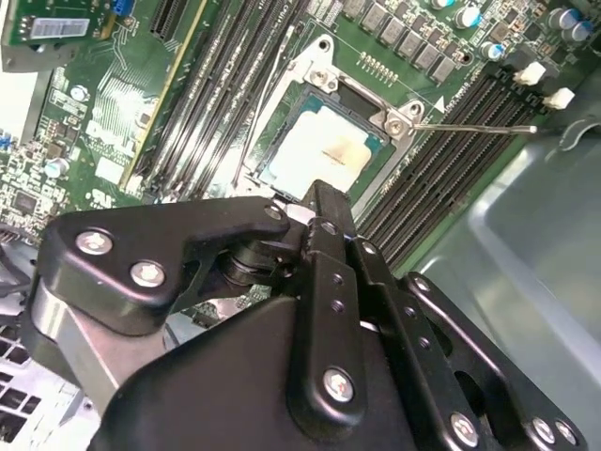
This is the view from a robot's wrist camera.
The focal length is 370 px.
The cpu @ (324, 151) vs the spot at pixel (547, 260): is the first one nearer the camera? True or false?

False.

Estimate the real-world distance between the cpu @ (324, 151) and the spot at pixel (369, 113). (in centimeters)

I'd say 3.0cm.

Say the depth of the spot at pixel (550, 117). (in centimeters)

19.3cm or so.

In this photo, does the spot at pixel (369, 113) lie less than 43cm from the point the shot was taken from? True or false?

True.

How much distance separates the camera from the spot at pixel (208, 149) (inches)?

7.9in or so.

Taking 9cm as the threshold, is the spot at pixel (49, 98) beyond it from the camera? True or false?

True.

